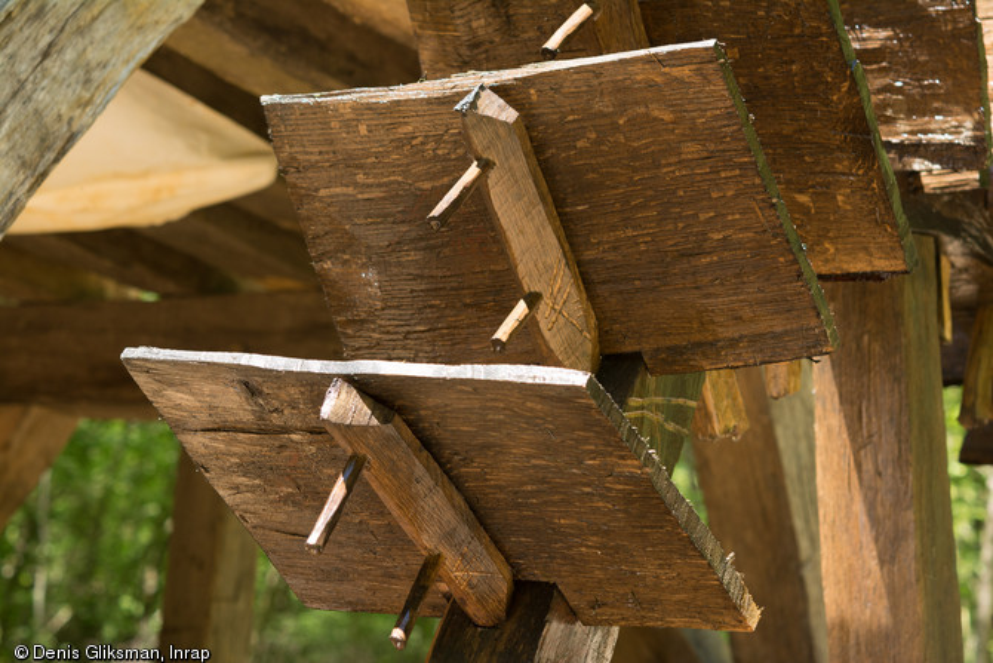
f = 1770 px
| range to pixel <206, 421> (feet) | 5 |
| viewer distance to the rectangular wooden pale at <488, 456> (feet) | 5 |
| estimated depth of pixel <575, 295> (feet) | 5 |
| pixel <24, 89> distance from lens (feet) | 5 |
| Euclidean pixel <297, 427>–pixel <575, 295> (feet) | 1 |
